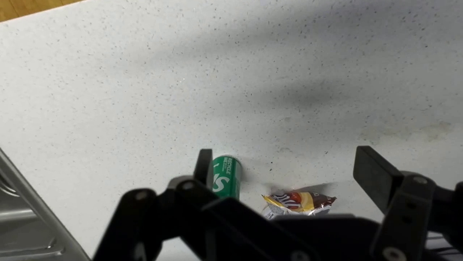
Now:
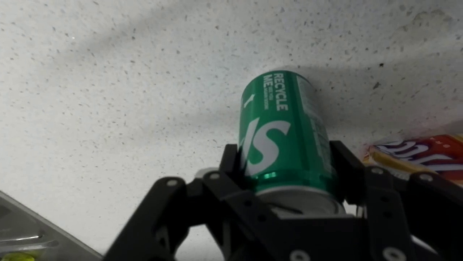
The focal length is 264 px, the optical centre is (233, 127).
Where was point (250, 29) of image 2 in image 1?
[223, 144]
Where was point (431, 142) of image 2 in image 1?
[291, 195]
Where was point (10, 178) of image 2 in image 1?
[63, 198]
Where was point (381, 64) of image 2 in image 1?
[271, 162]
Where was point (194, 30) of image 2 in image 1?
[201, 141]
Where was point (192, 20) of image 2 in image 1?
[201, 137]
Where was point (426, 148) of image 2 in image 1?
[289, 197]
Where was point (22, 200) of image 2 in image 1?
[59, 214]
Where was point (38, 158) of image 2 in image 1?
[93, 187]
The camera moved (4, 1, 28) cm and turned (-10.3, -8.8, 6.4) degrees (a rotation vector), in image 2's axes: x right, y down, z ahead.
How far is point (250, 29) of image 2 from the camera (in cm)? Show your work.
Same point in image 1: (223, 144)
Lens distortion: small
Without the rotation = (223, 144) rotated by (10.3, 8.8, -6.4) degrees = (263, 95)
Shift in y = 95 - 29 = 66 px
Pixels from centre = 95 - 127 = -32 px
Depth = (focal length * move down - pixels from centre * move ahead) / shift = (264 * 1 - (-32) * 28) / 66 = (264 - (-896)) / 66 = 1160 / 66 = 17.6 cm
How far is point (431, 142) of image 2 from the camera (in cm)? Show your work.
Same point in image 1: (291, 195)
Lens distortion: small
Without the rotation = (291, 195) rotated by (10.3, 8.8, -6.4) degrees = (338, 139)
Shift in x = 338 - 431 = -93 px
Pixels from centre = 338 - 233 = 105 px
Depth = (focal length * move right - pixels from centre * move ahead) / shift = (264 * 4 - 105 * 28) / (-93) = (1056 - 2940) / (-93) = -1884 / (-93) = 20.3 cm
